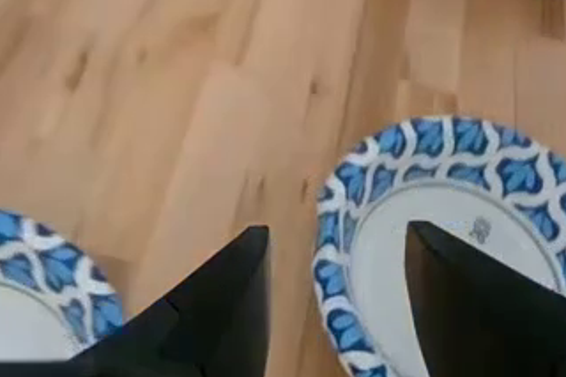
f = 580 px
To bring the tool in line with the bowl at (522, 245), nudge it right.
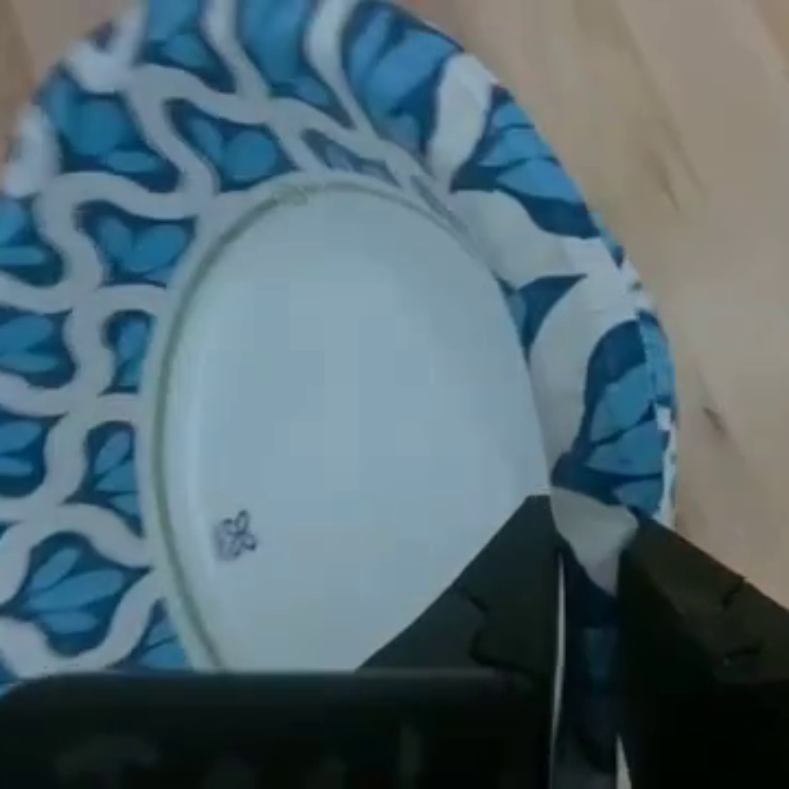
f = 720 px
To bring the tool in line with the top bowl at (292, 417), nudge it left.
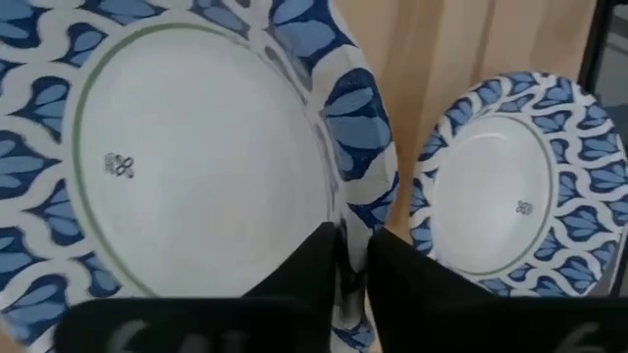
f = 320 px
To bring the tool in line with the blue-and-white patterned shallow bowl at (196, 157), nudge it left.
